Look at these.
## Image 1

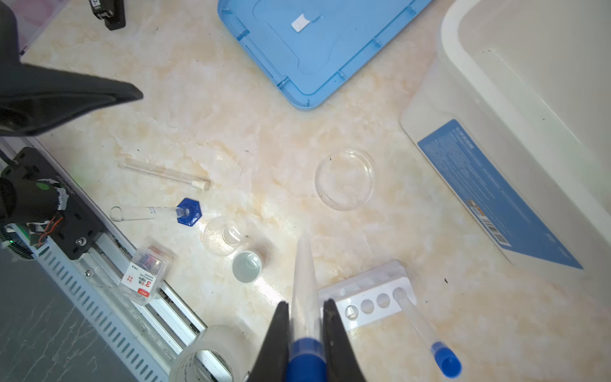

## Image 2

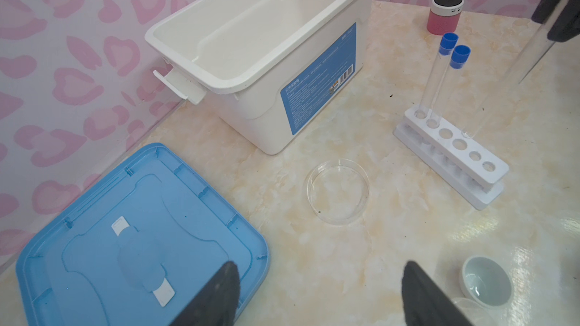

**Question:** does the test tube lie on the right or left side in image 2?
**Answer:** right

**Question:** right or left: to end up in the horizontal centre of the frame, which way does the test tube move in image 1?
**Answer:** right

